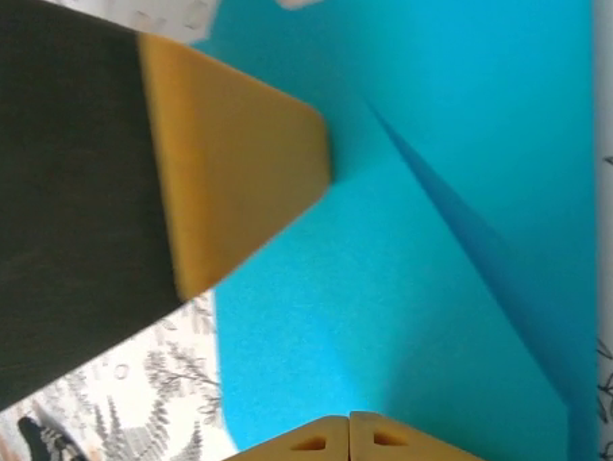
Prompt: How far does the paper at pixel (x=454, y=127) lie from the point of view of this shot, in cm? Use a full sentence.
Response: The range from the camera to the paper at pixel (x=454, y=127) is 8 cm.

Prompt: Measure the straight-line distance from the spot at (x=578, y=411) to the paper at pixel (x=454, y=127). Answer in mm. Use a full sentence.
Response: In the real scene, the spot at (x=578, y=411) and the paper at pixel (x=454, y=127) are separated by 46 mm, point to point.

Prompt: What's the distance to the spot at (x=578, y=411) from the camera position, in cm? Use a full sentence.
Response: Relative to the camera, the spot at (x=578, y=411) sits at a depth of 7 cm.

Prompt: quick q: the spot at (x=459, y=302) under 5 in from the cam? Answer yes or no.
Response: yes

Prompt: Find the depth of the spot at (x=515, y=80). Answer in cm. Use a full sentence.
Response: The spot at (x=515, y=80) lies at roughly 7 cm from the camera.

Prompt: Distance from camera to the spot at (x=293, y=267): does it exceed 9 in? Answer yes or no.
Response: no

